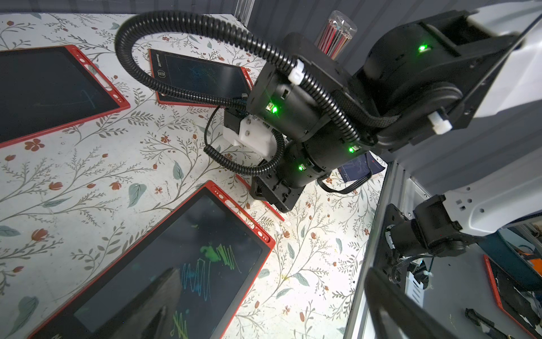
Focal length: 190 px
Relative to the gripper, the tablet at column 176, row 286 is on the left.
